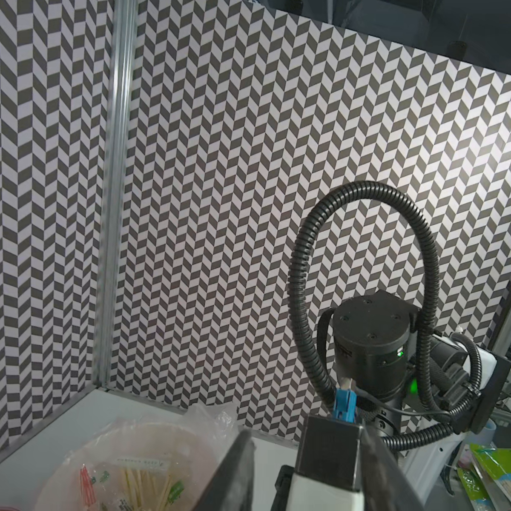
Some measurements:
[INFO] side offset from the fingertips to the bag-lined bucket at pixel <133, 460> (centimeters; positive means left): 22.0
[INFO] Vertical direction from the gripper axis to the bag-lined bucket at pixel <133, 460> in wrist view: down
